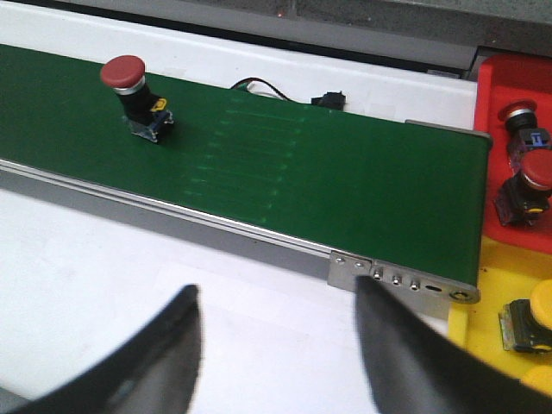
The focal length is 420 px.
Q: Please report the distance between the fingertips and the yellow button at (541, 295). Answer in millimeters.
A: 261
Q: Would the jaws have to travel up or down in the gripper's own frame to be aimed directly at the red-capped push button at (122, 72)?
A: up
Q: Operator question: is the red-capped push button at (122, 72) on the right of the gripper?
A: no
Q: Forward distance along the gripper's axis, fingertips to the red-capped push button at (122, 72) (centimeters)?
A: 26.9
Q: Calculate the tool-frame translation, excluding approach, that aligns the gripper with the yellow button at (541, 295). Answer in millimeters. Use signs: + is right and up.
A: (183, -98)
